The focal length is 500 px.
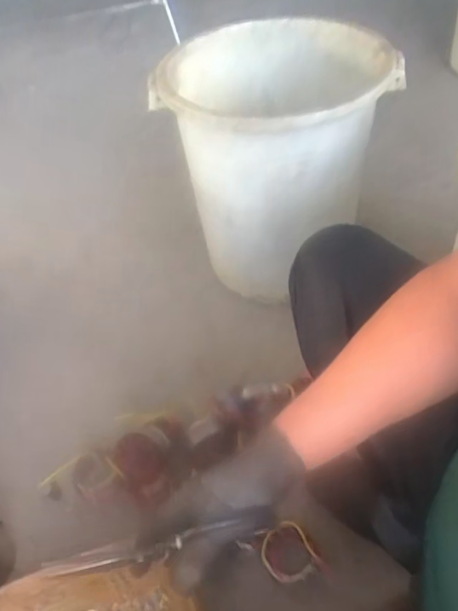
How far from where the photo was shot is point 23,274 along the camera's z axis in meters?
1.134

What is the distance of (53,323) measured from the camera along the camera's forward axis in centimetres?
109.2

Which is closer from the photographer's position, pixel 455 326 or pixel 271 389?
pixel 455 326

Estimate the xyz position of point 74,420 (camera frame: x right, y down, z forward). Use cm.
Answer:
(-32.3, 24.1, 105.3)

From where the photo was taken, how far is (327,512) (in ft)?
2.643

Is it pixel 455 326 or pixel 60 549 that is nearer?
pixel 455 326

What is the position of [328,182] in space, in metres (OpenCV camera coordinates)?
(0.173, -0.214, 0.878)

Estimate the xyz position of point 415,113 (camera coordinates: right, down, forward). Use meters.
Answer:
(0.527, -0.540, 1.419)

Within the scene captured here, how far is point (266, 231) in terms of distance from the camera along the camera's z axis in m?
0.931

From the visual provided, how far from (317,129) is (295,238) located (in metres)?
0.227

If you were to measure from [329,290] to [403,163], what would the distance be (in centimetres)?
98.3

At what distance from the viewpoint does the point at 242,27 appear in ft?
3.075

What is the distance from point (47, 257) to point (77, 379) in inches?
10.82

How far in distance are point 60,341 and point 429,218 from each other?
3.332ft

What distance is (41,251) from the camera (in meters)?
1.117

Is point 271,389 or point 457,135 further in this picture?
point 457,135

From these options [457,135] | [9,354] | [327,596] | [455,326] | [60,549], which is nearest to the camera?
[455,326]

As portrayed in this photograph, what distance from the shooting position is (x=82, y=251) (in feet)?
3.569

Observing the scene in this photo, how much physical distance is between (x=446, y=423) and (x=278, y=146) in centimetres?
49.5

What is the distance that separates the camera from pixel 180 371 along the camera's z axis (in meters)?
1.113

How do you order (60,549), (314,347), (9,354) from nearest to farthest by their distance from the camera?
(314,347)
(60,549)
(9,354)

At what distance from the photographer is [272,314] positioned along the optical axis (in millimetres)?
1127

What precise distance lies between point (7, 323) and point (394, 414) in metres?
1.006
